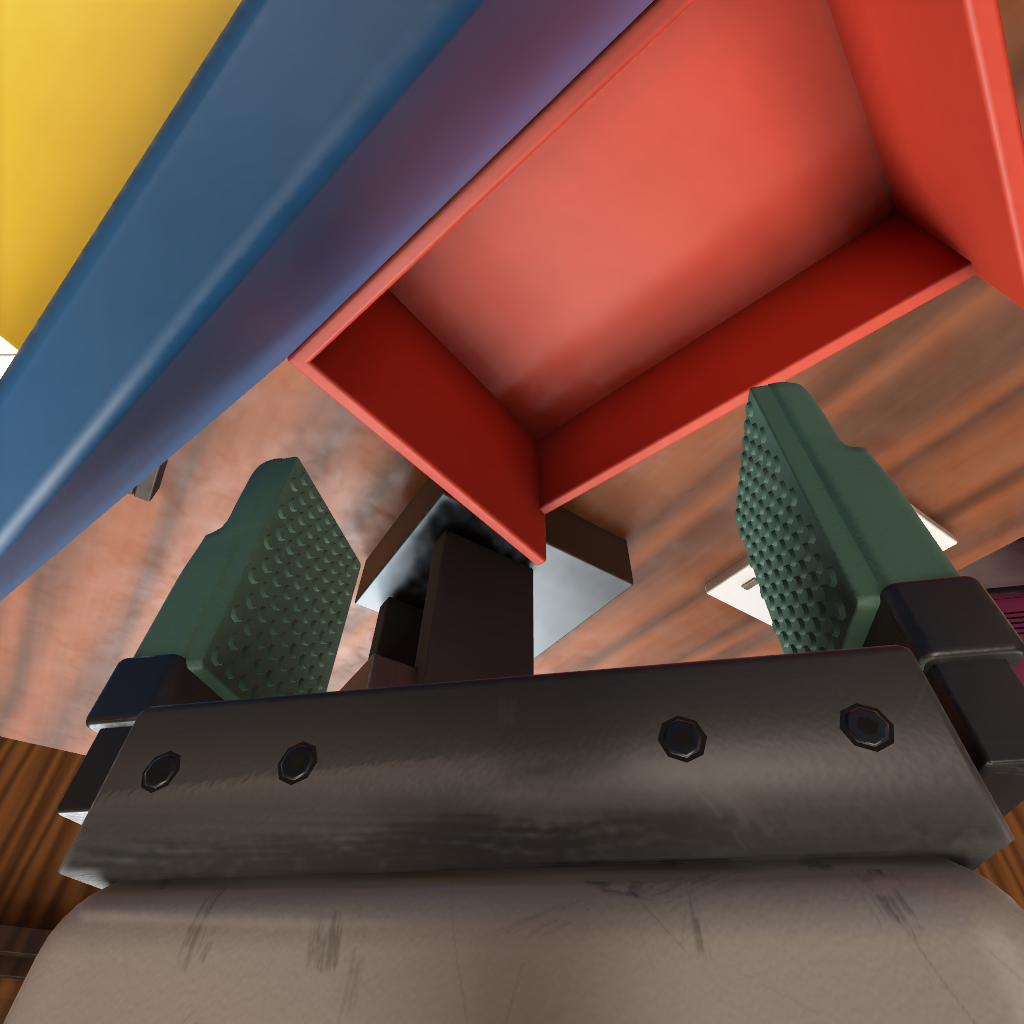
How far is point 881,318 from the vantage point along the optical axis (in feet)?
0.891

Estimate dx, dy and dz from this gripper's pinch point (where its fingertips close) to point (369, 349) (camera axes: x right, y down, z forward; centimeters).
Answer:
(-7.7, -7.8, 16.2)

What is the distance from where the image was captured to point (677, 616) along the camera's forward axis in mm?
580

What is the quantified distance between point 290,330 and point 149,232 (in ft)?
0.308

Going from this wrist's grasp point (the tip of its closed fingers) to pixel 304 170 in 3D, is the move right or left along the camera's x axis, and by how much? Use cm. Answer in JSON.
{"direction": "left", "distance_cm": 1.8}

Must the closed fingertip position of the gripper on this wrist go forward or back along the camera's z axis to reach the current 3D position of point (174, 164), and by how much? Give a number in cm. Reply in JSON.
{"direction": "back", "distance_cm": 9.1}

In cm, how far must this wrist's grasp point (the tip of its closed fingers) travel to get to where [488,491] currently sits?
19.3

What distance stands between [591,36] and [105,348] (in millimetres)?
106

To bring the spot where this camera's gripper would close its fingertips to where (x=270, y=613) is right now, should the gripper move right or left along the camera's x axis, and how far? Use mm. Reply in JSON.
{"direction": "left", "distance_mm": 49}

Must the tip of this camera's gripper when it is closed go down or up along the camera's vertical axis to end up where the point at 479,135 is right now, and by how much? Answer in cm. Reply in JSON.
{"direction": "up", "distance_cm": 5.9}

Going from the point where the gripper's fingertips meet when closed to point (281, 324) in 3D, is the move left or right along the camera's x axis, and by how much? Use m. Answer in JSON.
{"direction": "left", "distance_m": 0.045}

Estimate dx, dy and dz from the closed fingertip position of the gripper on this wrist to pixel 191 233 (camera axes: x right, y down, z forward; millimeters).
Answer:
(-28, -16, -88)

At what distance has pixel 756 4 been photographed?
248mm

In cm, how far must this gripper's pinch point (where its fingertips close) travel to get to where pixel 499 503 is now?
19.6

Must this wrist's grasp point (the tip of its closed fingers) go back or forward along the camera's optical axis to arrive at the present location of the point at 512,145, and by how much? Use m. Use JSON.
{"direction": "forward", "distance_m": 0.060}

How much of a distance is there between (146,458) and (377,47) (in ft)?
0.352

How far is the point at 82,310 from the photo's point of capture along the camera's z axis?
0.159 feet

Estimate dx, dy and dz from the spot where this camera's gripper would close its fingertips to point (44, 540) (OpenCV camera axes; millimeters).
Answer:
(-81, 10, -36)

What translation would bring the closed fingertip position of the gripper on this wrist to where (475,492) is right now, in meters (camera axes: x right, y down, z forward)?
(-0.023, -0.005, 0.180)

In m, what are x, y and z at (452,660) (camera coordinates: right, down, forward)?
(-0.037, 0.093, 0.355)
